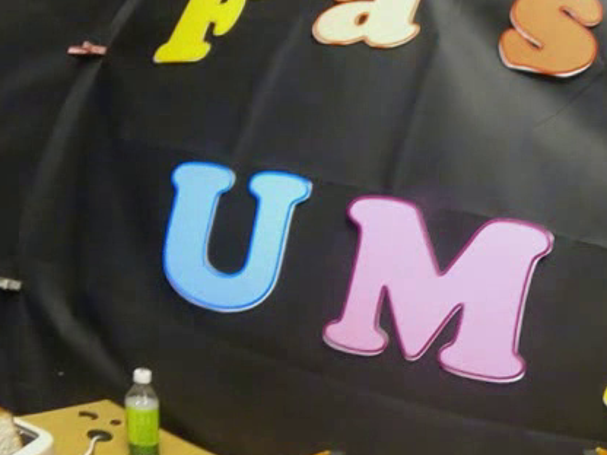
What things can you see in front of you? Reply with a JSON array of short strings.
["black sheet backdrop", "blue letter U", "pink letter M", "parts of other coloured letters", "bottle with a green label", "clips", "tan surface with dark marks", "part of a white container"]

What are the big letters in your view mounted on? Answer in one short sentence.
They are on a large black sheet with creases in it.

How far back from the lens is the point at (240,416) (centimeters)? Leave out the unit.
88.9

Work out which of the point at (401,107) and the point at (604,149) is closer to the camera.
point at (604,149)

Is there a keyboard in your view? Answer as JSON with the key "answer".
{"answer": "no"}

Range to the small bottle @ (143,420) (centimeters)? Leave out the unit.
76.3

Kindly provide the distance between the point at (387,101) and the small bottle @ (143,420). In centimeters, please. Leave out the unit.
80.4

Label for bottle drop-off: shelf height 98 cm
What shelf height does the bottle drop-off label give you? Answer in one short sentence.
The label gives a shelf height of 98 cm.

